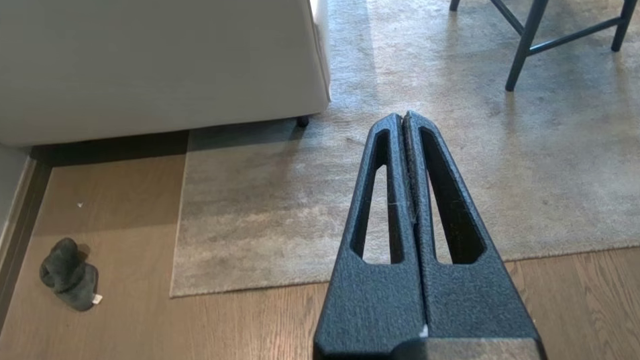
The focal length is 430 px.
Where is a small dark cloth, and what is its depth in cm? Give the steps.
Pixel: (69, 276)
Endpoints: (50, 253), (93, 296)
Span in pixels = √((93 − 50)² + (296 − 253)²) = 61 px
Physical span ≈ 14.4 cm
Depth = focal length × physical span / span in pixels = 430 × 14.4 / 61 = 101.5 cm
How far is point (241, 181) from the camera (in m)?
1.177
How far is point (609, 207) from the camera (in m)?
1.091
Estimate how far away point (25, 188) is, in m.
1.142
